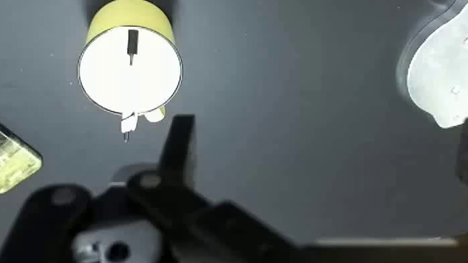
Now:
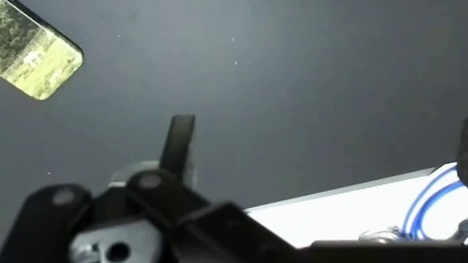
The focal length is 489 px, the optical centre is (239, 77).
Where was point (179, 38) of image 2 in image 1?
[127, 152]
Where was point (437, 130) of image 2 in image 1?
[332, 229]
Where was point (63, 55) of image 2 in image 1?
[25, 161]
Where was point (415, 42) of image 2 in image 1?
[319, 165]
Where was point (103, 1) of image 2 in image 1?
[65, 122]
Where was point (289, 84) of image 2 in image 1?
[215, 190]
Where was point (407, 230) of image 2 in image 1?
out of view
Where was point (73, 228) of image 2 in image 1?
on the gripper
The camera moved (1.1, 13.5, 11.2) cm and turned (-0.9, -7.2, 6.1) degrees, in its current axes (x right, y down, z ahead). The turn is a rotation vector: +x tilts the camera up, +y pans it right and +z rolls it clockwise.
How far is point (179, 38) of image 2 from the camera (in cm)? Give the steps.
Same point in image 1: (127, 152)
Lens distortion: small
Corrected for the turn = (127, 152) rotated by (0.9, 7.2, -6.1) degrees = (198, 151)
Disparity in y = 151 − 38 = 113 px
Pixels from centre = 151 − 77 = 74 px
Depth = (focal length × move down − pixels from centre × move ahead) / disparity = (489 × 13.5 − 74 × 11.2) / 113 = (6601.5 − 828.8) / 113 = 5772.7 / 113 = 51.1 cm
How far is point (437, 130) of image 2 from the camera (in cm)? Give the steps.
Same point in image 1: (332, 229)
Lens distortion: small
Corrected for the turn = (332, 229) rotated by (0.9, 7.2, -6.1) degrees = (413, 211)
Disparity in y = 211 − 130 = 81 px
Pixels from centre = 211 − 77 = 134 px
Depth = (focal length × move down − pixels from centre × move ahead) / disparity = (489 × 13.5 − 134 × 11.2) / 81 = (6601.5 − 1500.8) / 81 = 5100.7 / 81 = 63.0 cm
